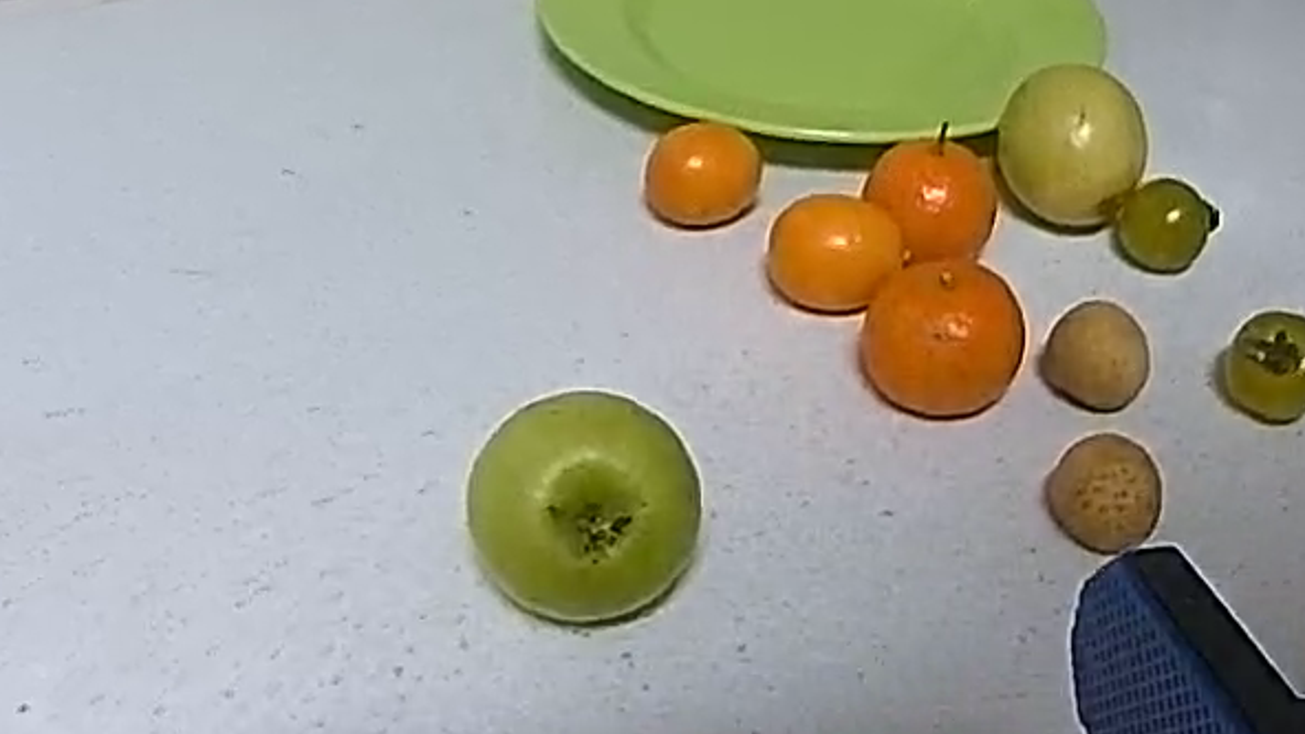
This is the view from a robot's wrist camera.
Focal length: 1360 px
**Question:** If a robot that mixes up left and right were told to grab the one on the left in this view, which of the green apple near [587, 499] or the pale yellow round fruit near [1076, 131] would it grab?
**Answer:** the pale yellow round fruit

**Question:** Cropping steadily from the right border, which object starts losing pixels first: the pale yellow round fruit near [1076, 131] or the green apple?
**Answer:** the pale yellow round fruit

